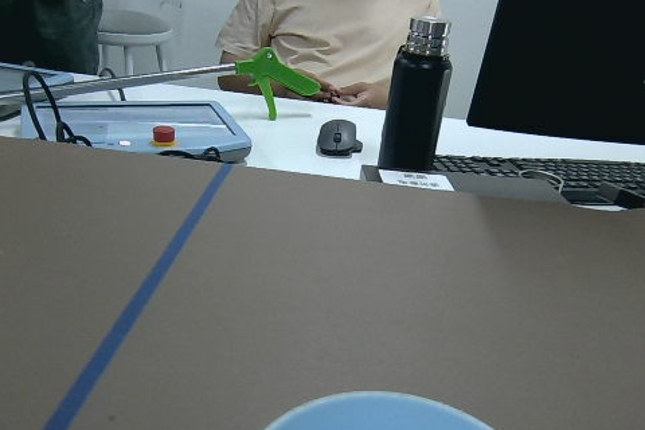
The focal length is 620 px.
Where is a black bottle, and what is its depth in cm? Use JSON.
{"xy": [421, 69], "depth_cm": 71.4}
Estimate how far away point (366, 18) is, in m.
1.482
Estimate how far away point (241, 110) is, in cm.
111.7
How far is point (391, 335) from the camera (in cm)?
36.4
